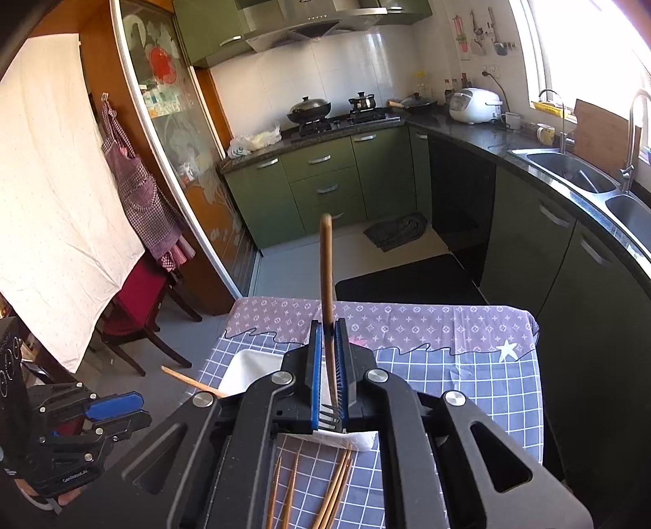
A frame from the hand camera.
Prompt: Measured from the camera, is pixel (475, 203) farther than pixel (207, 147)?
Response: no

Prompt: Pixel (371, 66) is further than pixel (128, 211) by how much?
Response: By about 0.584 m.

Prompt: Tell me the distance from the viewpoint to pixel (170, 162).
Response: The depth is 0.984 m.

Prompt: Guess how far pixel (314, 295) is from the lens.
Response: Looks like 1.538 m.

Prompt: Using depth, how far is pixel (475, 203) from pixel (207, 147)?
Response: Looks like 1.597 m.

